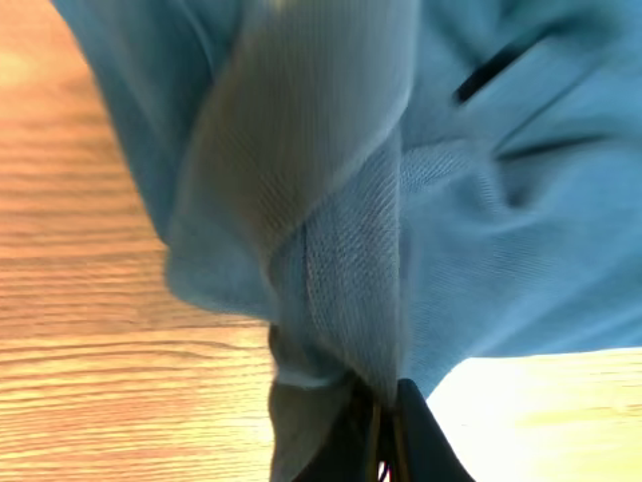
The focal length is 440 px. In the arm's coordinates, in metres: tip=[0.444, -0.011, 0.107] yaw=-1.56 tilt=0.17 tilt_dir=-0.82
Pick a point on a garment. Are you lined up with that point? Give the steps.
Garment: at (566, 213)
Where the gripper would land: (355, 234)
Offset right in the picture ≈ 0.098 m
Offset up in the picture ≈ 0.009 m
Picture right, in the arm's axes = (cos(yaw), sin(yaw)) = (cos(-1.56), sin(-1.56)) = (0.011, -1.000)
Picture up, in the arm's axes = (-sin(yaw), cos(yaw)) = (1.000, 0.011)
Move = offset right * picture right + offset up * picture up = 0.098 * (0.011, -1.000) + 0.009 * (1.000, 0.011) = (0.010, -0.098) m
Target = tip + move = (0.444, -0.011) + (0.010, -0.098) = (0.454, -0.109) m
Distance to move = sqrt(0.010^2 + (-0.098)^2) = 0.099 m
Lined up (within 0.02 m)? 0.099 >= 0.02, so no
